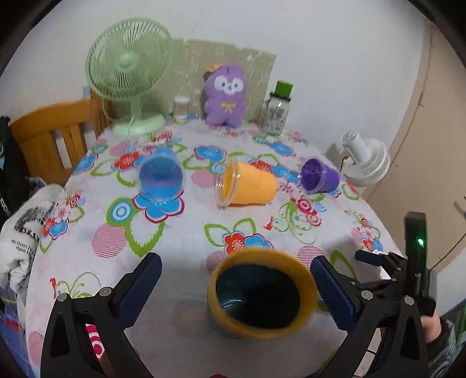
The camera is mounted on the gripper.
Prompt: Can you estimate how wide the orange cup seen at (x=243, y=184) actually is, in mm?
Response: Roughly 63mm.

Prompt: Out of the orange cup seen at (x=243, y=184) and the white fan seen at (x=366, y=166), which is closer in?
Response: It looks like the orange cup is nearer.

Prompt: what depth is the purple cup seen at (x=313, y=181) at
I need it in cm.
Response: 36.9cm from the camera.

